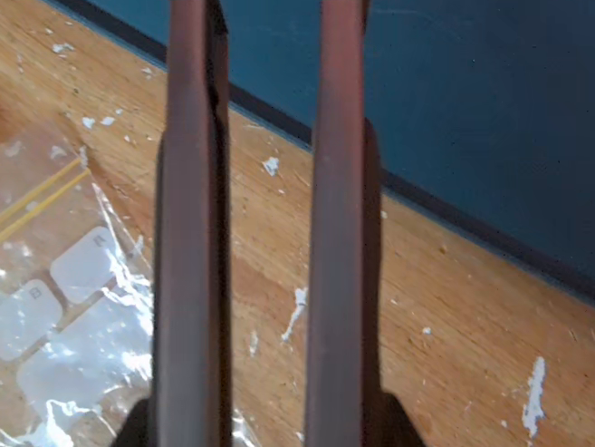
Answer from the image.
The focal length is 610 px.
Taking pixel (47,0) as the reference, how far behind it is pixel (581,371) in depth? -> About 4.2 centimetres.
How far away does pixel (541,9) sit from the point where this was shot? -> About 26.7 centimetres.
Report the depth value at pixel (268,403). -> About 26.4 centimetres.
